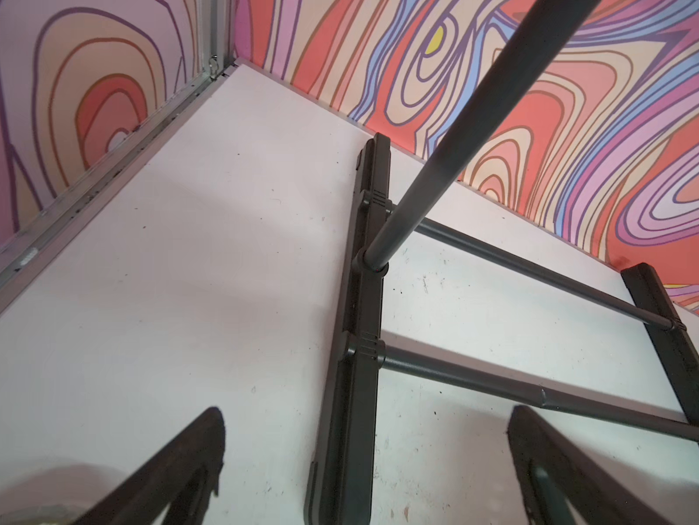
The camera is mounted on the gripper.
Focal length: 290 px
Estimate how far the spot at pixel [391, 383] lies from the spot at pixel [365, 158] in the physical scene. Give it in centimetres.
24.2
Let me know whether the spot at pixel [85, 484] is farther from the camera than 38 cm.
No
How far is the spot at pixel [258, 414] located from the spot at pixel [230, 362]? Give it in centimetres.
4.2
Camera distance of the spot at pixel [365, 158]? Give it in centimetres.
35.9
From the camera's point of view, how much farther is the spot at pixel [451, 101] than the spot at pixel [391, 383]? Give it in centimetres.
14.9
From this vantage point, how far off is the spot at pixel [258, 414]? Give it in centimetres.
21.9
